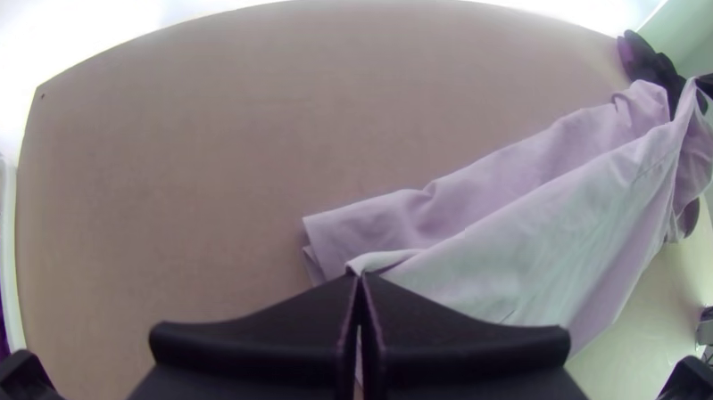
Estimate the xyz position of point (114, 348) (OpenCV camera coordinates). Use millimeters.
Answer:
(-179, 110, 155)

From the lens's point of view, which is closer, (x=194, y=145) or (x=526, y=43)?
(x=194, y=145)

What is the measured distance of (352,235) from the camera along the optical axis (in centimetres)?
19.0

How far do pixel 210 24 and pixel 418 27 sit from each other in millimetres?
224

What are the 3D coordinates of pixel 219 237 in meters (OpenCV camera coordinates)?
(-0.095, 0.026, 0.197)

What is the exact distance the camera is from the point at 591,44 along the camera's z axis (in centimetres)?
39.8

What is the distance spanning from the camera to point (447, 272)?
0.142 metres

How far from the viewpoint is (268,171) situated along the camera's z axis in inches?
8.55

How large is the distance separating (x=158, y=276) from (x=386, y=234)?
162mm

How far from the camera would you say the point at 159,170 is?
202 millimetres

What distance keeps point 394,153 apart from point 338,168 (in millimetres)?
47

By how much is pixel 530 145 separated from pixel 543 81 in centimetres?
13.6

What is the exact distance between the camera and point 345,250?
18.8 cm

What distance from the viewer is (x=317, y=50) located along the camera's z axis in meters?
0.261

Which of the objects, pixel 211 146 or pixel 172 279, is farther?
pixel 211 146

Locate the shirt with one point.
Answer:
[521, 247]

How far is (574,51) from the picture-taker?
0.367 meters

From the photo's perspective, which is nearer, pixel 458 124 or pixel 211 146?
pixel 211 146
